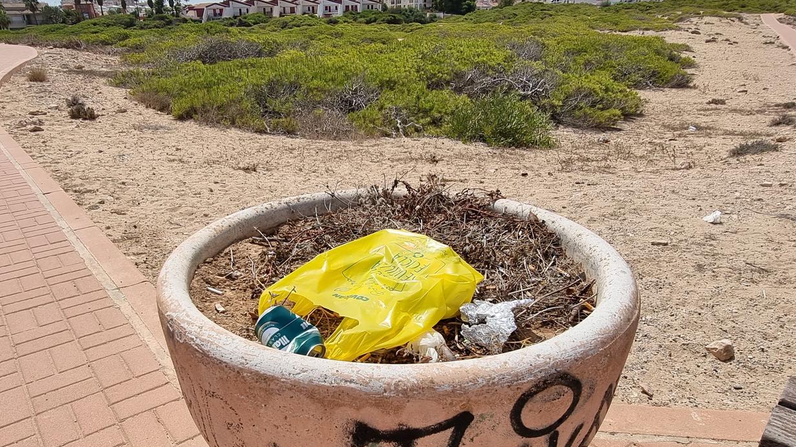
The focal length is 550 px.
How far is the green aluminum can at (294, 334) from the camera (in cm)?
130.3
